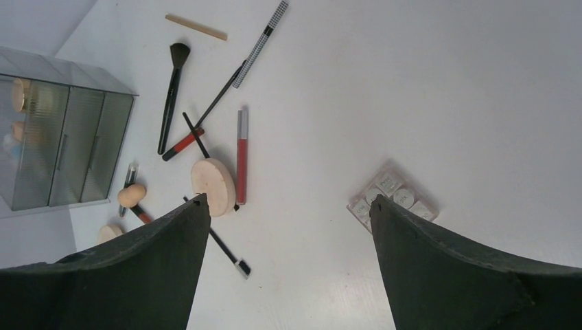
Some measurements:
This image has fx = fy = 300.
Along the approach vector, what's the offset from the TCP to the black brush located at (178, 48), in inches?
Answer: 14.1
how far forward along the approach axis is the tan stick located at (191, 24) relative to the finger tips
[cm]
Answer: 38.7
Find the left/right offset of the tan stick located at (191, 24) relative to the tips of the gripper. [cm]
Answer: left by 16.0
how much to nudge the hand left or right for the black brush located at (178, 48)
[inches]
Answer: left by 7.1
